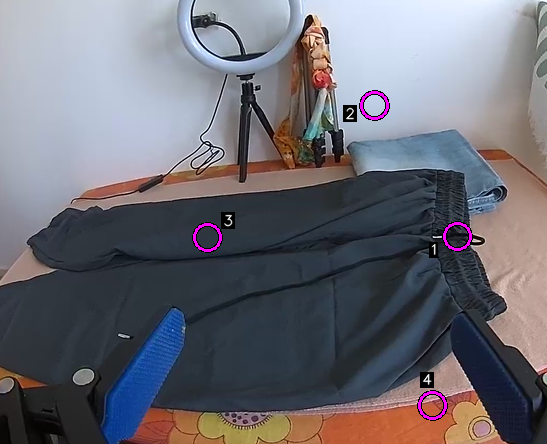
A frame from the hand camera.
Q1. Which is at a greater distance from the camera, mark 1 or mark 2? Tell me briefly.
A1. Mark 2 is the more distant one.

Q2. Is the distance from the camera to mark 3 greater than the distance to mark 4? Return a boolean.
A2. True

